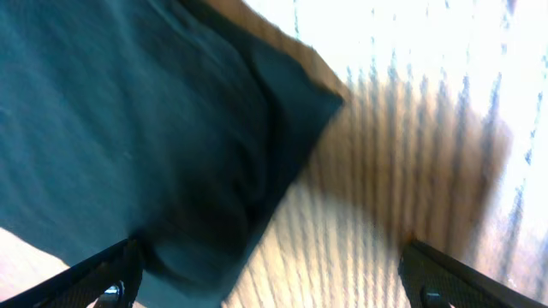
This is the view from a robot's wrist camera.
1. How far does the camera sit from the surface at (x=515, y=281)? Answer in centimeters.
Roughly 8 centimetres
2. distance camera the surface at (x=294, y=148)
Answer in centimeters.
Roughly 9 centimetres
3. hey which is further back, the surface at (x=514, y=115) or the surface at (x=336, y=248)
The surface at (x=336, y=248)
4. distance camera the surface at (x=390, y=117)
Answer in centimeters.
Roughly 8 centimetres
